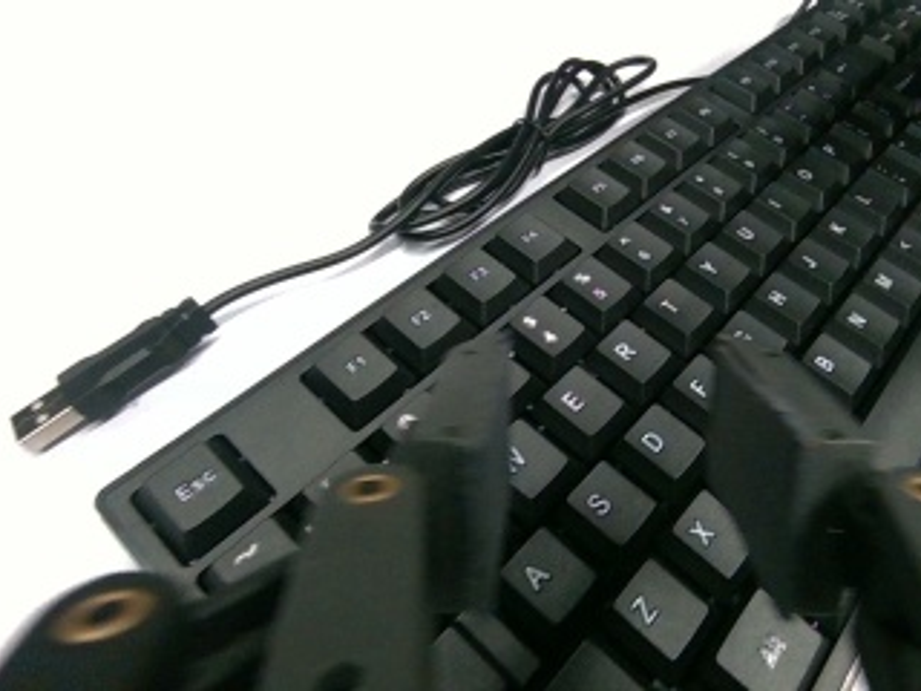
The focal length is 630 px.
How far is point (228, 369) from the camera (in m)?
0.16
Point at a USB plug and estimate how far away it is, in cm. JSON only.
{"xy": [116, 372], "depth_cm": 14.2}
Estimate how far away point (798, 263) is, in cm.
17.0
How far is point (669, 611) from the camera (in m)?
0.11
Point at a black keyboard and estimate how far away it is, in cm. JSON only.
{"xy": [827, 211], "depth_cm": 19.2}
